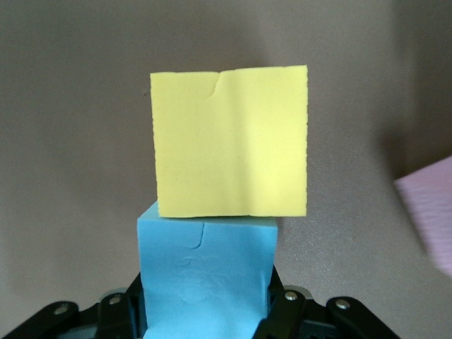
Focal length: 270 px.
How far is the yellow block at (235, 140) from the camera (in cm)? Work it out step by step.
True size ≈ 5.9 cm
Edges: (155, 142), (306, 140)
Apparent size = √((306 - 155)² + (142 - 140)²) = 151 px
Distance = focal length × true size / apparent size = 270 × 5.9 / 151 = 10.5 cm
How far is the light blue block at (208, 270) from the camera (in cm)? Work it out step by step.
True size ≈ 5.4 cm
Edges: (140, 270), (271, 270)
Apparent size = 271 - 140 = 131 px
Distance = focal length × true size / apparent size = 270 × 5.4 / 131 = 11.1 cm
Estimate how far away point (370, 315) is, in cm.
9.9
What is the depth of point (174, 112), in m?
0.106
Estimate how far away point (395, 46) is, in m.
0.156
